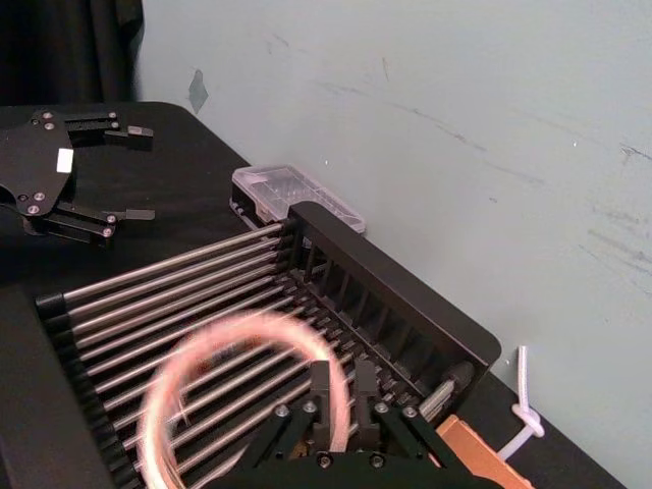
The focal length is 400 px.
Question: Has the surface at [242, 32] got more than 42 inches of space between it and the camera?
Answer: no

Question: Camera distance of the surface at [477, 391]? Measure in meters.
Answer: 0.353 meters

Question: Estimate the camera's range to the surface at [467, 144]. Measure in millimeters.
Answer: 349 millimeters

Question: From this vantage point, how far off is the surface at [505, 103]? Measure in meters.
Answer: 0.314 meters

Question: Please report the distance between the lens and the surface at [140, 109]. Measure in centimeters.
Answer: 71.5 centimeters

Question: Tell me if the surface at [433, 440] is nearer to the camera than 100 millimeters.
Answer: no

